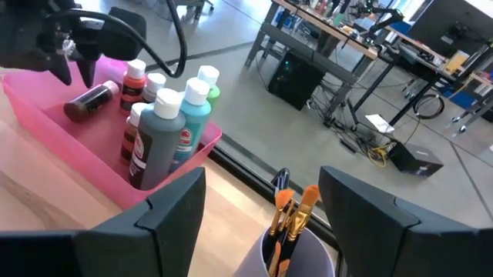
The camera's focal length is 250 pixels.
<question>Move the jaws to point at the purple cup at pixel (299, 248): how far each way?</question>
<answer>1.8 inches to the right and 5.8 inches down to line up with the purple cup at pixel (299, 248).</answer>
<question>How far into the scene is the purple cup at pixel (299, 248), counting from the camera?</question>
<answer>Estimated at 10.3 inches.</answer>
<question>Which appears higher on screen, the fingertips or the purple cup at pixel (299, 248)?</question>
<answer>The fingertips are higher in the picture.</answer>
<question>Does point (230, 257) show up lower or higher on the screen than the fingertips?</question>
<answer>Point (230, 257) is lower in the image.</answer>
